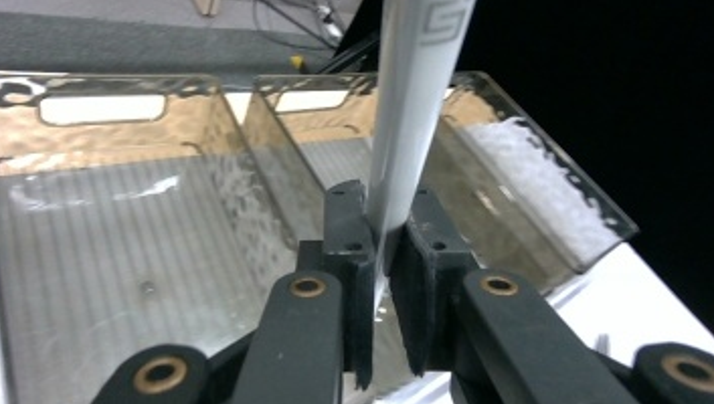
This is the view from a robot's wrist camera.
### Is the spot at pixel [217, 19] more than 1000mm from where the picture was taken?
Yep.

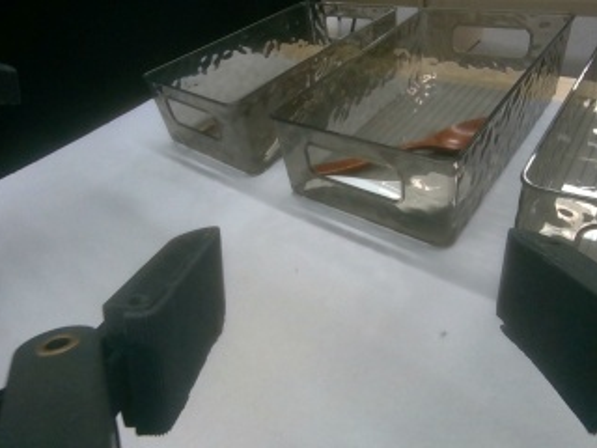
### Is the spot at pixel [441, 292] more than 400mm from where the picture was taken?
Nope.

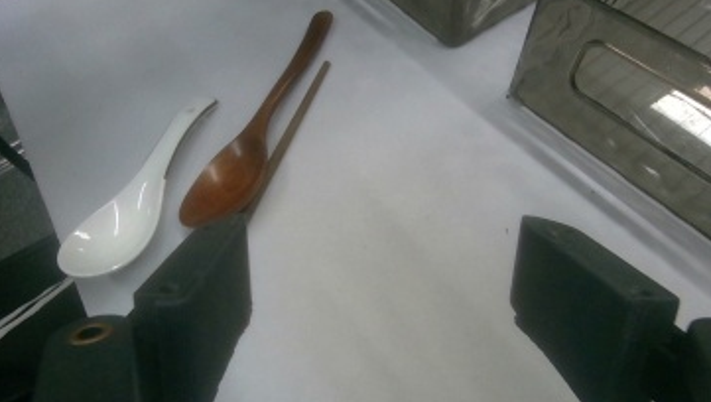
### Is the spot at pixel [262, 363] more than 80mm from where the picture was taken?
Yep.

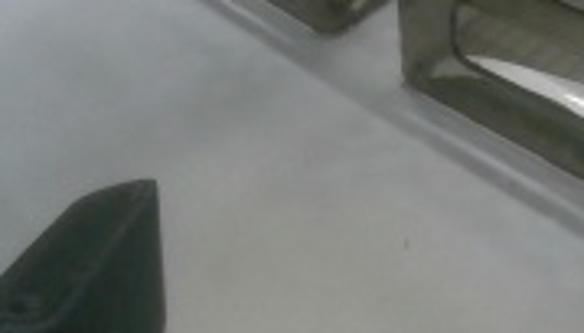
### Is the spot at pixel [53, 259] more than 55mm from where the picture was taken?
Yep.

